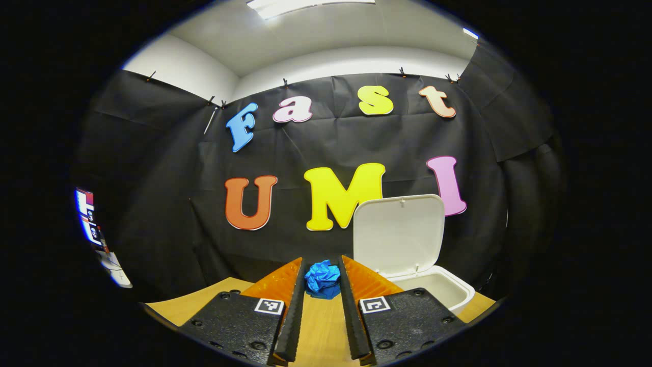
(1) What's the depth of the blue crumpled paper ball @ (322, 280) in this frame, in centimeters?
Solution: 10.7 centimetres
(2) How far does the point at (262, 85) lie from the point of view of this shot, in centimeters?
Solution: 108.5 centimetres
(3) distance from camera to the point at (422, 83), in centimeters?
Solution: 66.7 centimetres
(4) The point at (231, 181) is further than the point at (314, 241) by how much, in centimeters?
Solution: 11.6 centimetres
